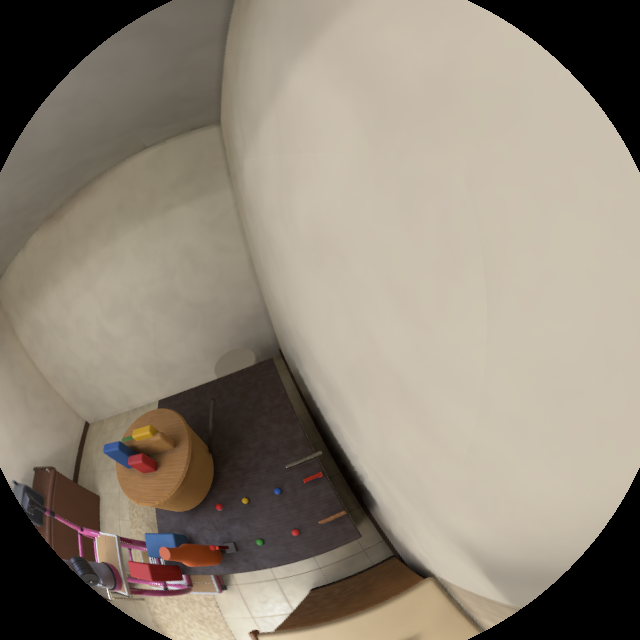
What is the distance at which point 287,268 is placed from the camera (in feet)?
2.006

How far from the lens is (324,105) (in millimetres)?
149

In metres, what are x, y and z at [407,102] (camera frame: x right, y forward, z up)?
(0.060, 0.081, 0.148)

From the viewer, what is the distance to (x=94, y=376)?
5.441 ft

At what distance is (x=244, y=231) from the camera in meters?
1.880

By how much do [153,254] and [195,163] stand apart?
96.4 cm

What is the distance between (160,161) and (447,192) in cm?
232.7

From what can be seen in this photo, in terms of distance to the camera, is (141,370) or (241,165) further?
(141,370)

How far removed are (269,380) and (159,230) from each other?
1.743m

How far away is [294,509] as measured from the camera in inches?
25.99

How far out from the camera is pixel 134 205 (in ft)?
4.081

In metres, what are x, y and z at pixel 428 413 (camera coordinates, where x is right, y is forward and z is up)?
(0.123, 0.203, -0.106)

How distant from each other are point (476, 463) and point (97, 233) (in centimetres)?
275.7

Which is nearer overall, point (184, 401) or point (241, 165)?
point (241, 165)

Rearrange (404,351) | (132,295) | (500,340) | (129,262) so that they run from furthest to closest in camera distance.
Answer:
(132,295) > (129,262) > (404,351) > (500,340)

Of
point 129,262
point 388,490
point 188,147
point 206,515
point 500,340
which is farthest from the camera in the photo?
point 129,262

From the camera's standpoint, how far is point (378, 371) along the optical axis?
293 millimetres

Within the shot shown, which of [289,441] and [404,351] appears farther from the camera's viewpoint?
[289,441]

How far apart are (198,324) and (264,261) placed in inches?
60.48

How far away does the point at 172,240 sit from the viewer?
5.269 ft

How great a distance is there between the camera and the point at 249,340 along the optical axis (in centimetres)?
252.2

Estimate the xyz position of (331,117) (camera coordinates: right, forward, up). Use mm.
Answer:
(12, 153, 216)

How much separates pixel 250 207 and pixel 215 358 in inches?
81.41
